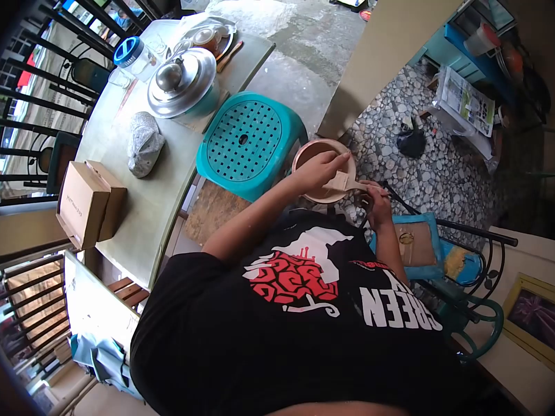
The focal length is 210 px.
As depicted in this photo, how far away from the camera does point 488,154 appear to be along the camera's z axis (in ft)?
3.431

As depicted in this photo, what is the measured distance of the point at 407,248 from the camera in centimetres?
89.7

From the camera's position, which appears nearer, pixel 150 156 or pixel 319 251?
pixel 319 251

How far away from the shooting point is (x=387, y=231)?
0.471 m

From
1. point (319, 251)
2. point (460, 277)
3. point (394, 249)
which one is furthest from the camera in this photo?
point (460, 277)

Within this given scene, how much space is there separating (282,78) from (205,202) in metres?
1.121

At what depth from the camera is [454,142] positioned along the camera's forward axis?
55.50 inches

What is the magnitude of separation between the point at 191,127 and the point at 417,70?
80.03 inches

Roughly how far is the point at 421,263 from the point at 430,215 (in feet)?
0.992

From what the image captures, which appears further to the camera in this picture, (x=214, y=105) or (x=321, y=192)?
(x=214, y=105)

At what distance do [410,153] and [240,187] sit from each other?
57.59 inches

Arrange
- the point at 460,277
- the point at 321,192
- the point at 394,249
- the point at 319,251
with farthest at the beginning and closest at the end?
the point at 460,277 > the point at 321,192 > the point at 394,249 > the point at 319,251

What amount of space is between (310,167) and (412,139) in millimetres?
1465

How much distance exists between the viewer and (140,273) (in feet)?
2.537

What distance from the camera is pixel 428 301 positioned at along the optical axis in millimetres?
1502

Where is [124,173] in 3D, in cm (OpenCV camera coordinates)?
(-65.3, -13.8, 72.2)

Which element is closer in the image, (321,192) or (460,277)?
(321,192)

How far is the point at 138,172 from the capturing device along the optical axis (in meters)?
0.671

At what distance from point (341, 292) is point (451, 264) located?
86.0 centimetres

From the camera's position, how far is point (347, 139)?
4.631 feet

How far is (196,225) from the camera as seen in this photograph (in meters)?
1.171

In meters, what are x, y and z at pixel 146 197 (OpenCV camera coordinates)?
(-0.528, -0.038, 0.738)

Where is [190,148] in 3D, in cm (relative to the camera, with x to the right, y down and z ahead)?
(-31.8, -21.3, 70.6)
